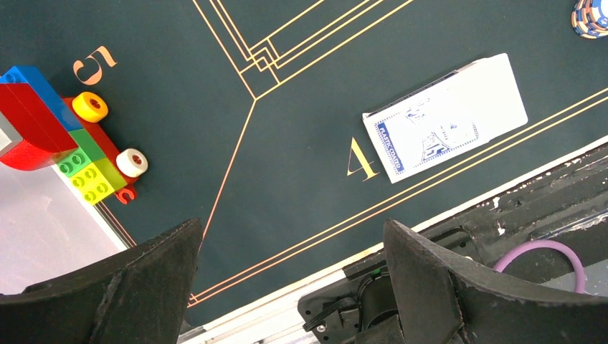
Input: Between point [451, 287] and point [333, 169], which is further from where the shot was taken?
Output: point [333, 169]
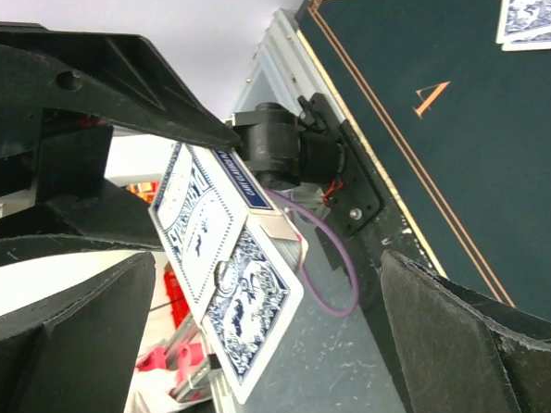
Input: Between point [436, 169] and point [186, 269], which is further from where the shot was taken?
Output: point [436, 169]
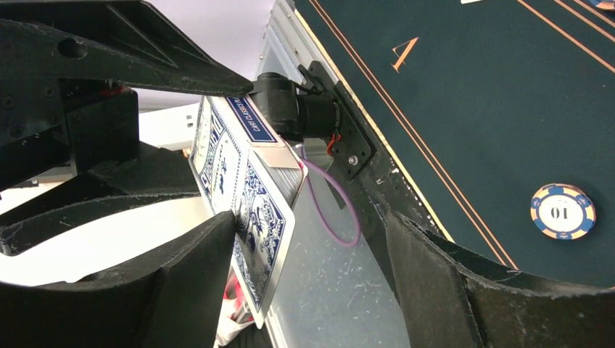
Input: Between point [411, 288] and point [563, 98], which is further from where the shot was taken?
Output: point [563, 98]
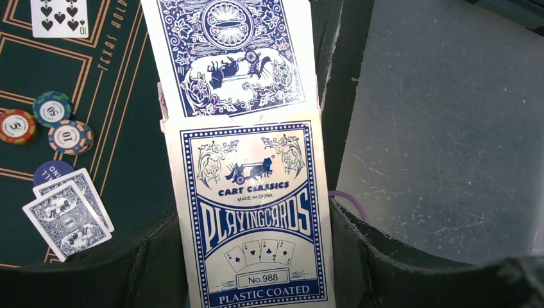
Input: Between point [368, 110] and point [218, 190], which is further from where the shot was taken?
Output: point [368, 110]
